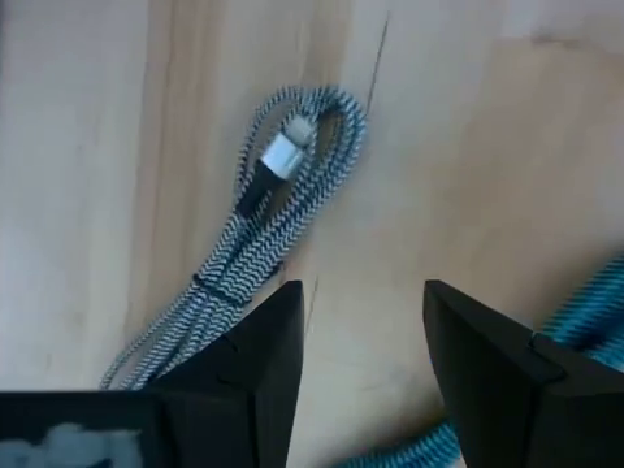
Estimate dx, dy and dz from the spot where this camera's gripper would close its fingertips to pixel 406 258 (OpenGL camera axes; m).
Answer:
(0.016, 0.010, -0.032)

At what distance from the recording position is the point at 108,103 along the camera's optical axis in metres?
0.162

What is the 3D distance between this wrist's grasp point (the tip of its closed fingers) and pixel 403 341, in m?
0.043

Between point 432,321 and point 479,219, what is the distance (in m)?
0.042

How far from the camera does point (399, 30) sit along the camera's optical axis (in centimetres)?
13.2

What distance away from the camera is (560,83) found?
121 mm

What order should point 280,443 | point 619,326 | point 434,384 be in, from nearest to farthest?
point 280,443, point 619,326, point 434,384

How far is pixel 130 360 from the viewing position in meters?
0.166

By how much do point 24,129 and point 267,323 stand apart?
0.503ft

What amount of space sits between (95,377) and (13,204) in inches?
3.13

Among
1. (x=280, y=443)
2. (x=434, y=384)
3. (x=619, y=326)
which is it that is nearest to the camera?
(x=280, y=443)

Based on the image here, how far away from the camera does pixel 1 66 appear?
0.566 feet

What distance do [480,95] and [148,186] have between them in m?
0.121

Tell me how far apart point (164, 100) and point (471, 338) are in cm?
13.2

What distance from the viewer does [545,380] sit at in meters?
0.061

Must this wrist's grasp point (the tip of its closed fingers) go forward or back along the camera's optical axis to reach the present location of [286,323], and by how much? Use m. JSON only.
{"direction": "back", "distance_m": 0.027}

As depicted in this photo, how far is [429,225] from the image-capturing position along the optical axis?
0.137m

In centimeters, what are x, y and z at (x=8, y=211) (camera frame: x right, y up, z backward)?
(-12.7, 1.0, -18.2)

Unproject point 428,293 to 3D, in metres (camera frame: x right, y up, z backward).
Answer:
(0.033, -0.017, -0.119)

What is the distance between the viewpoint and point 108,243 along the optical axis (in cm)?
17.1

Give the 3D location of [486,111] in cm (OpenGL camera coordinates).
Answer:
(5.4, 3.8, -12.8)

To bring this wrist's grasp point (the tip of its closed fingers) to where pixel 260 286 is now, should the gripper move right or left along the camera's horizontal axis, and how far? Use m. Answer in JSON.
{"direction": "left", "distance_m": 0.034}

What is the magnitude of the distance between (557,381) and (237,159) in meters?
0.120

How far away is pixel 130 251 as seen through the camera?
168mm

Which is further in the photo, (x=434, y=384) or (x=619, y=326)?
(x=434, y=384)

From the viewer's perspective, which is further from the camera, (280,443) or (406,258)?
(406,258)

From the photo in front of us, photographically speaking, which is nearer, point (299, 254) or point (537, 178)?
point (537, 178)
